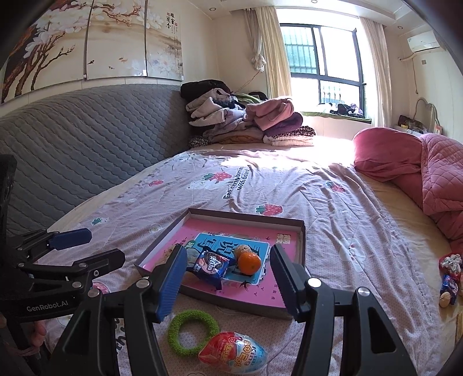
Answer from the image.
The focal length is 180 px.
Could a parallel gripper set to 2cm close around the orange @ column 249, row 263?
no
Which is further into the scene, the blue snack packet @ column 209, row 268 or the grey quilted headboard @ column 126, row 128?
the grey quilted headboard
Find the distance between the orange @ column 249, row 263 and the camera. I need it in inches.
11in
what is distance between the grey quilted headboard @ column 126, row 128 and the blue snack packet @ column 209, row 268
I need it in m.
0.96m
